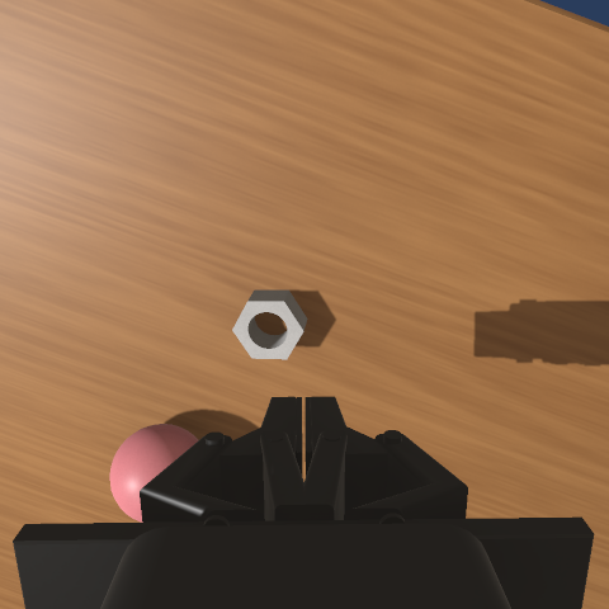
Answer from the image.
Input: Relative to where the hand is now, is the nut left or right?
Output: left
Input: I need to line up with the ball. How far sideways in millimeters? Number only. Use signs: + is right.
Output: -65
Input: how far r the fingers from point <476, 62>
Use millimeters. Number only.
Output: 138
Input: How far forward until the jaws are level with the ball in millimeters? Number only.
Output: 52
Input: For the next grasp on point <491, 192>, shift left or shift right?
Output: right
Input: By how much should the gripper move forward to bring its tips level with the nut in millimeters? Number only.
Output: 71
Input: How far ahead of your fingertips is point <491, 192>, counting only the way the gripper faces in millimeters? Number only.
Output: 62
Input: Does pointing the jaws straight at point <491, 192> require an upward or a downward shift in the gripper camera image?
Output: up
